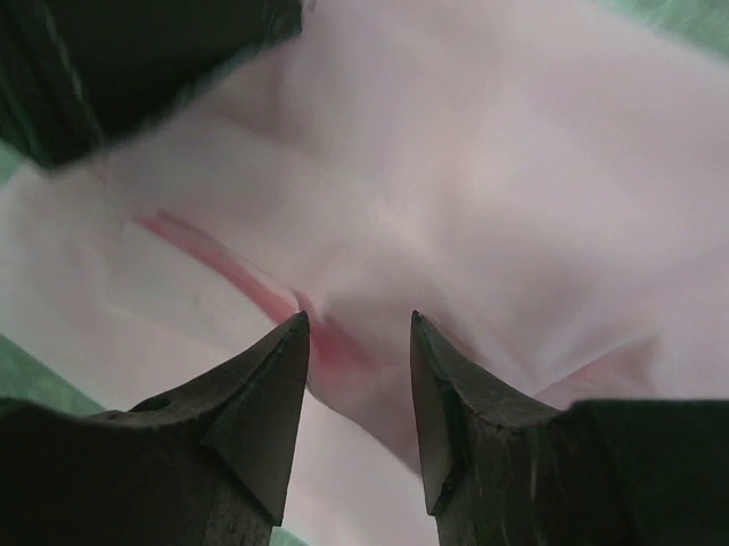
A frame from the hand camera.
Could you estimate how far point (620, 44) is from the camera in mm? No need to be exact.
about 138 millimeters
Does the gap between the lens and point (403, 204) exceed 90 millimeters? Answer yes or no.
yes
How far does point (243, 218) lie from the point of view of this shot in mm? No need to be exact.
about 168 millimeters
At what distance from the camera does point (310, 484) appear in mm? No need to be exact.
about 184 millimeters
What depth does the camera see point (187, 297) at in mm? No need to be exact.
about 175 millimeters
